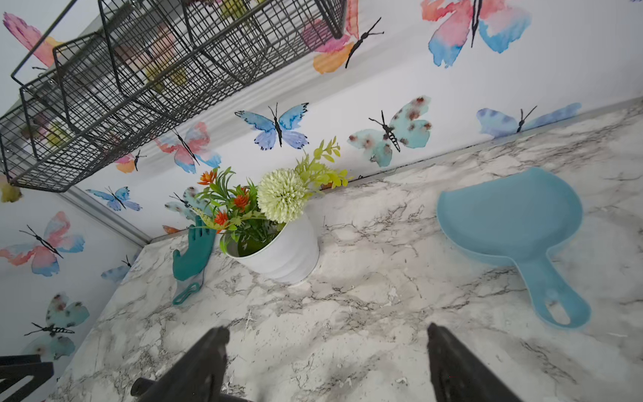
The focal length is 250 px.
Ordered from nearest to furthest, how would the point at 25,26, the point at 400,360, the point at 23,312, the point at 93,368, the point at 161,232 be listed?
the point at 400,360 < the point at 25,26 < the point at 93,368 < the point at 23,312 < the point at 161,232

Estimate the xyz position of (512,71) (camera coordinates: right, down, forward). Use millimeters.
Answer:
(272, -173, 359)

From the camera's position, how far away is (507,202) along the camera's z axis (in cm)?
32.7

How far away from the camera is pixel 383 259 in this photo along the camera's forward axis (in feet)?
1.205

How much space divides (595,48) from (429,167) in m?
0.239

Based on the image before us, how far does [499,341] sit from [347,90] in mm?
365

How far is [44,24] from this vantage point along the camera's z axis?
1.263 feet

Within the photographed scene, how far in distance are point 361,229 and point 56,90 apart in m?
0.573

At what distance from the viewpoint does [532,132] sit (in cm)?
38.8

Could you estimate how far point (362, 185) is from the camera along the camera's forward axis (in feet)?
1.592

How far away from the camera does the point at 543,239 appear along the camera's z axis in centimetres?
27.5

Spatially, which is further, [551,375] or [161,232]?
[161,232]

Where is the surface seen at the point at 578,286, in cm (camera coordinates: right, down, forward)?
(25.4, 7.9, 25.1)

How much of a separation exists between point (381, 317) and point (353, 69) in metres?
0.334

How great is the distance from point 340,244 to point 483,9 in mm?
355

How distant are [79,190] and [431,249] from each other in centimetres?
88.5

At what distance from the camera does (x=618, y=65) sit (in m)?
0.335

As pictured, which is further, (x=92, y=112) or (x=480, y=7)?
(x=92, y=112)

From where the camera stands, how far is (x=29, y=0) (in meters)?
0.365

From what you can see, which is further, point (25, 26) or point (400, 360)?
point (25, 26)

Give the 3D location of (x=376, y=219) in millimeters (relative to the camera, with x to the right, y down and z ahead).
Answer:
(92, 28, 421)

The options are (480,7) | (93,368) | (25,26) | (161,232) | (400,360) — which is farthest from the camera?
(161,232)

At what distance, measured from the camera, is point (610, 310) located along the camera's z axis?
0.231 meters
